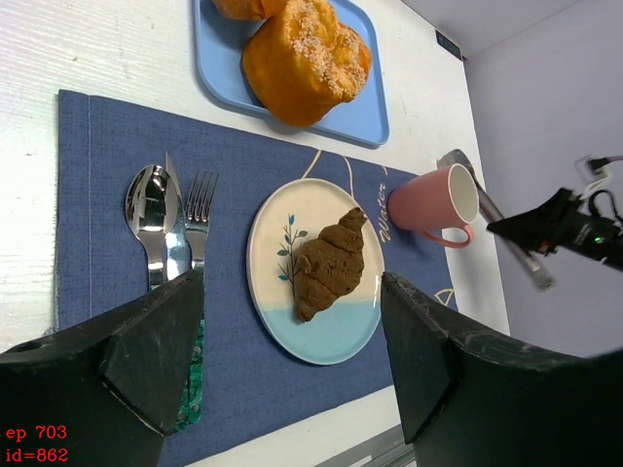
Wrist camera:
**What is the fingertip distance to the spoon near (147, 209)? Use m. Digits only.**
0.20

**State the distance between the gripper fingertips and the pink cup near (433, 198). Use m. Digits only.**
0.39

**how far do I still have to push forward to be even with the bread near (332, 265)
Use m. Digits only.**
0.14

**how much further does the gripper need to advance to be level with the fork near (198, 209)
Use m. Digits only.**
0.16

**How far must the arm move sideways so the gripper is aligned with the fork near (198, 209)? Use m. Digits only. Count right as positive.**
-0.09

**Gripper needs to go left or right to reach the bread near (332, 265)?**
right

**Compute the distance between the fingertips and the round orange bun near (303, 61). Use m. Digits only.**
0.27

